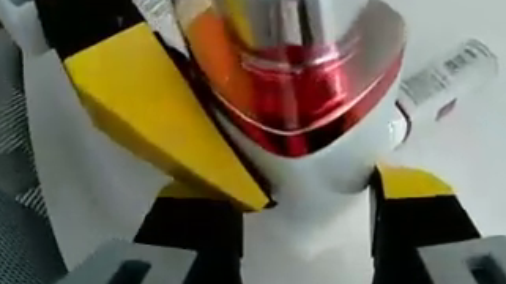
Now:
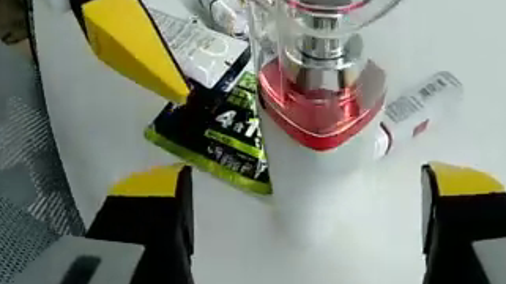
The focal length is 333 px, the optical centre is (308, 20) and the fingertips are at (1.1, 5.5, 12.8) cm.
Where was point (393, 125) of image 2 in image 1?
[412, 105]
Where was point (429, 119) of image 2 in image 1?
[457, 98]
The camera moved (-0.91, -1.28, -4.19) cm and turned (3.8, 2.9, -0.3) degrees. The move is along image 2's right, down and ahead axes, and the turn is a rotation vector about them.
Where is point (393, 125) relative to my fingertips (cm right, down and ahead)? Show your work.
In image 1: (412, 105)
Lens distortion: small
Without the rotation = (412, 105) rotated by (-3.8, -2.9, 0.3) degrees = (395, 128)
Parallax in y = 128 - 125 = 3 px, too small to triangulate
Depth: about 20.9 cm
Right of the camera: about 5.6 cm
Down from the camera: about 7.0 cm
From the fingertips = (right, down, depth) - fingertips = (5.6, 7.0, 20.9) - (1.1, 5.5, 12.8) = (4.5, 1.5, 8.1) cm
Between the fingers? no
